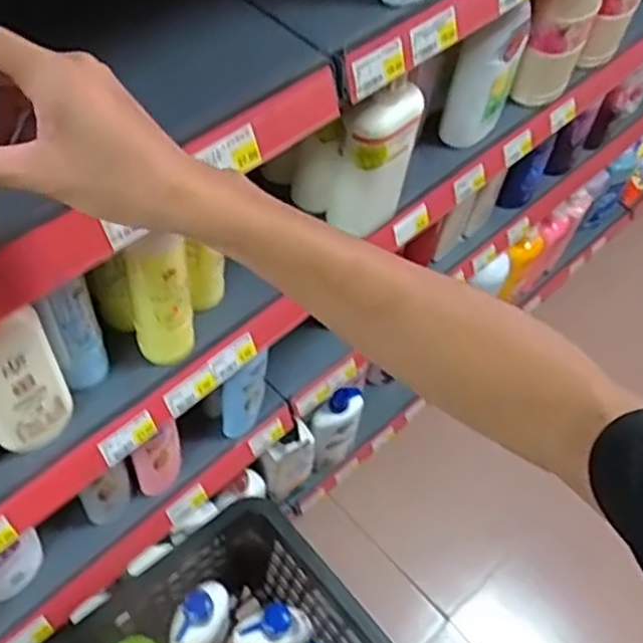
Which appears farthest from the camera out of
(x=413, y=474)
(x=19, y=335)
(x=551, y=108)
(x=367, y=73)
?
(x=413, y=474)

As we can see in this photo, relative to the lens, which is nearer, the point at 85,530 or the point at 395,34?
the point at 395,34

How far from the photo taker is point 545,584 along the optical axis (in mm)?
1419

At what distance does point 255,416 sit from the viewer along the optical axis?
1.034 metres

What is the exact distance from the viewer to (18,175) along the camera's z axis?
32.9cm

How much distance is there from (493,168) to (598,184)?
28.76 inches

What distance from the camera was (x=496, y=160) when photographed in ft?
3.400

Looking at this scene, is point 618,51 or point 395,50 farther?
point 618,51

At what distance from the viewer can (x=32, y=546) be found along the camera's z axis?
873 millimetres

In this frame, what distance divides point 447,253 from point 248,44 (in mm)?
651

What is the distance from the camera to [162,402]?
74.1 centimetres

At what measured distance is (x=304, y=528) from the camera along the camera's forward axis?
138.6 centimetres

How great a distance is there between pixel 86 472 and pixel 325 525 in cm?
79.2

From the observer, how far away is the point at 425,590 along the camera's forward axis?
1508 millimetres

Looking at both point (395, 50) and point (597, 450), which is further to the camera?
point (395, 50)

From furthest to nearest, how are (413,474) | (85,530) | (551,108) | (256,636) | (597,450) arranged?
1. (413,474)
2. (551,108)
3. (85,530)
4. (256,636)
5. (597,450)

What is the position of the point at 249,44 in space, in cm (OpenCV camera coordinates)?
(-7.0, -26.8, 69.0)

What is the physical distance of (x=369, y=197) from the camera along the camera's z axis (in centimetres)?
82.2

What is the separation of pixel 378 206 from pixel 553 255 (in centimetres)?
94.0

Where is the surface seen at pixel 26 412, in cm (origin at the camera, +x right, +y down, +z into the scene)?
(-26.3, 8.1, 62.6)

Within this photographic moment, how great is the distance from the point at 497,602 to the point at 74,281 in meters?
1.188

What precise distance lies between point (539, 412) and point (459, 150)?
675 mm

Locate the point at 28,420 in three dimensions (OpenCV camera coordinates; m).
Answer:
(-0.265, 0.089, 0.636)
